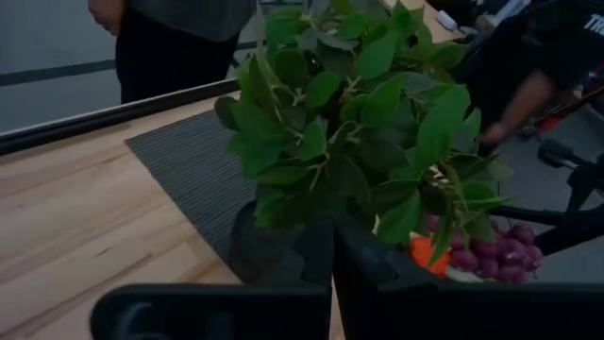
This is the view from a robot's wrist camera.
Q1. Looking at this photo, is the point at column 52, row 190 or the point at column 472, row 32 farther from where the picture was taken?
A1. the point at column 472, row 32

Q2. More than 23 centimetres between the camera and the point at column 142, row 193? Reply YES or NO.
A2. YES

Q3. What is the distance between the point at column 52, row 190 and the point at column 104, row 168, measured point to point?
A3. 7.3 centimetres

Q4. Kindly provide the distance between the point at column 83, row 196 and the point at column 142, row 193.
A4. 7.9 centimetres

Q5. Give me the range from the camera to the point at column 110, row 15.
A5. 86.0 centimetres

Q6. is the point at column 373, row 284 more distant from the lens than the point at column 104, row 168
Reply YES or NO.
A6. NO

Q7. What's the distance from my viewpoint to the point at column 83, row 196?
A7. 44.8 centimetres

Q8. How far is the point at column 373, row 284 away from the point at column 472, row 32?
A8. 271.6 centimetres

